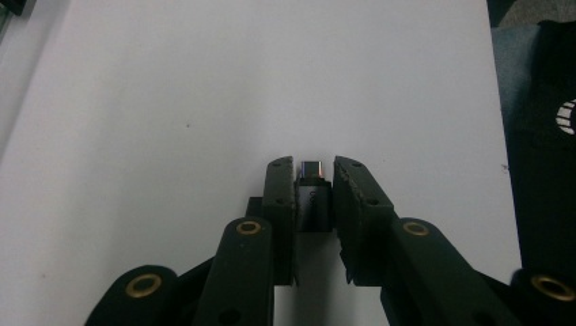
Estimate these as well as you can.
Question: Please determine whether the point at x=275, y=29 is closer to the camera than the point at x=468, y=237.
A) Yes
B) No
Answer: B

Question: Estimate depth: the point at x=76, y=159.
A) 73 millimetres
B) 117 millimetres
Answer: B

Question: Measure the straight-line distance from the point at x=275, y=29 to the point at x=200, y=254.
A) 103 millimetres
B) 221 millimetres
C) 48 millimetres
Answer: A

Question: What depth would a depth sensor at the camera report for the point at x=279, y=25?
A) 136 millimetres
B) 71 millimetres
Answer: A

